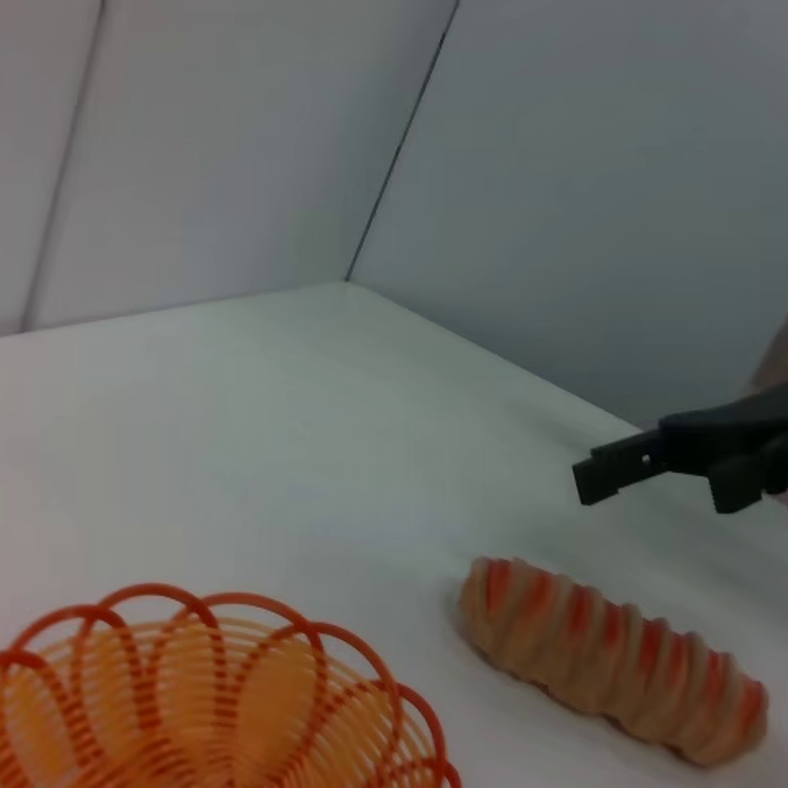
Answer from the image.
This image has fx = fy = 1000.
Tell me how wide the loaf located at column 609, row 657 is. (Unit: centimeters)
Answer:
5.0
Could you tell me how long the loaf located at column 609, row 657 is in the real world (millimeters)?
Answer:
135
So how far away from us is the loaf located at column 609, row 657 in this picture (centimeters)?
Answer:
41.3
